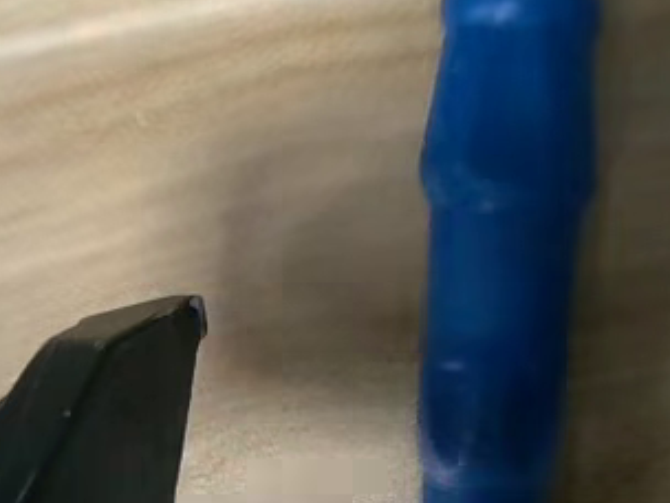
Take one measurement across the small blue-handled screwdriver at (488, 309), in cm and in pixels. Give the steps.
Real span: about 1.6 cm
Opposite edges: (428, 304), (569, 317)
Span in the image = sqrt((569 - 428)^2 + (317 - 304)^2) = 142 px
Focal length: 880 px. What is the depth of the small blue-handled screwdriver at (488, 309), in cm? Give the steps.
Depth = focal length * real span / span in the image = 880 * 1.6 / 142 = 9.9 cm
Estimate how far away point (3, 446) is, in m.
0.067
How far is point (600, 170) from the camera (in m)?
0.110
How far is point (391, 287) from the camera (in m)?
0.114
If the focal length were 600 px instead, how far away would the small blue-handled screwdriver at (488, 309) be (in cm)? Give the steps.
Depth = focal length * real span / span in the image = 600 * 1.6 / 142 = 6.8 cm
